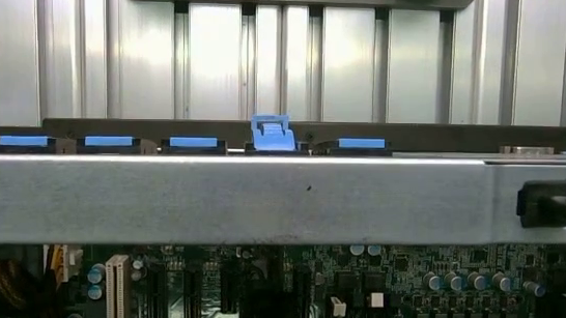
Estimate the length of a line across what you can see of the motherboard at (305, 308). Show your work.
Real size ~ 27.1 cm
Edge pixels: (66, 314), (535, 303)
Size in pixels = sqrt((535 - 66)**2 + (314 - 303)**2) = 469 px
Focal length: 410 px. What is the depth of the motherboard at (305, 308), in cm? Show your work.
Distance from the camera = focal length * real size / size in pixels = 410 * 27.1 / 469 = 23.7 cm
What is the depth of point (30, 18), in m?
0.233
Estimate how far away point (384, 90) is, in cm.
24.4
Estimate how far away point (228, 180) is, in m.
0.076
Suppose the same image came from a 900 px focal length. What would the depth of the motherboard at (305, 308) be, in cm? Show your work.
Distance from the camera = focal length * real size / size in pixels = 900 * 27.1 / 469 = 52.0 cm
